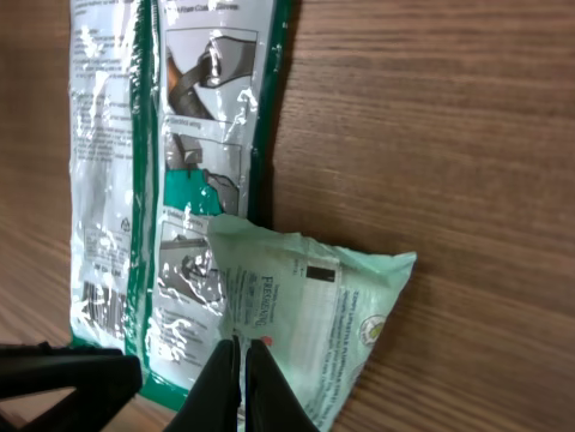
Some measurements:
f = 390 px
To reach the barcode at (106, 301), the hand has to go left.
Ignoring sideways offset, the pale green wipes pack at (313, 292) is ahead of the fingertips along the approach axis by 0.045 meters.
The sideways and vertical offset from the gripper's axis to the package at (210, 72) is 0.015 meters left and 0.057 meters up.
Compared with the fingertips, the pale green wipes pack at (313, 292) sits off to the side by 0.026 meters right.
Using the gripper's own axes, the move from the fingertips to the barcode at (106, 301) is 0.084 meters left, 0.075 meters down and 0.121 meters forward.
